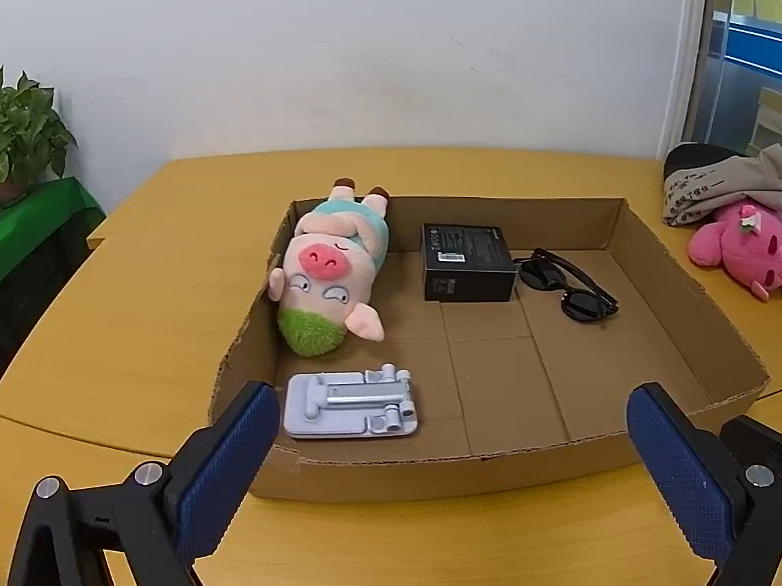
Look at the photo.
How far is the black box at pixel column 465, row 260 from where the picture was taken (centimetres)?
Close to 46.1 cm.
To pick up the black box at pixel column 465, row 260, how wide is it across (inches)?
Something like 4.0 in.
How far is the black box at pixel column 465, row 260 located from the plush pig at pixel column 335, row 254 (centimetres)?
About 15.7 cm apart.
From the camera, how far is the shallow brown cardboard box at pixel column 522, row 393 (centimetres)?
The shallow brown cardboard box at pixel column 522, row 393 sits about 36.4 cm away.
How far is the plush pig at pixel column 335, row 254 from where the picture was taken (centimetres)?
I'd say 35.5 cm.
